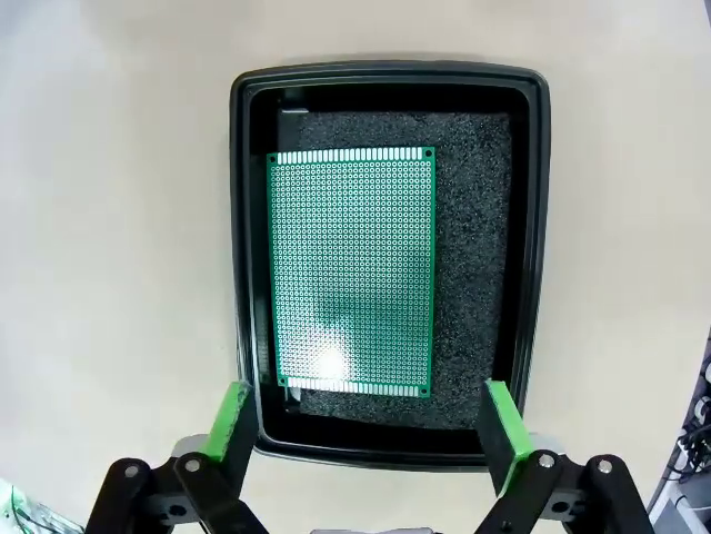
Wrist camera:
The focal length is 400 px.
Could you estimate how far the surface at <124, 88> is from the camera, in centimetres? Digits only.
19.3
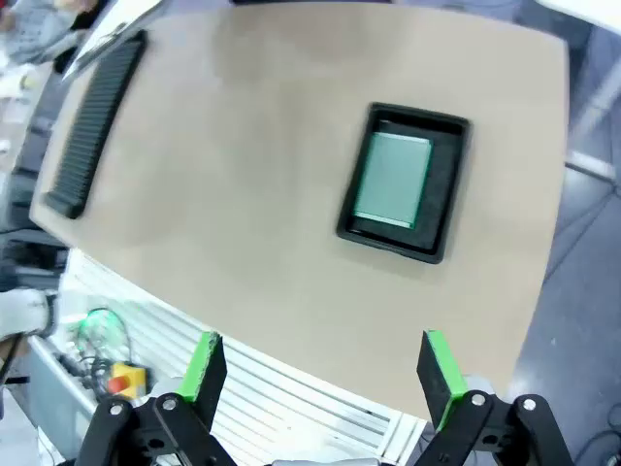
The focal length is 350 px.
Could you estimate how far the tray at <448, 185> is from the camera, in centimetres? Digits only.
41.4
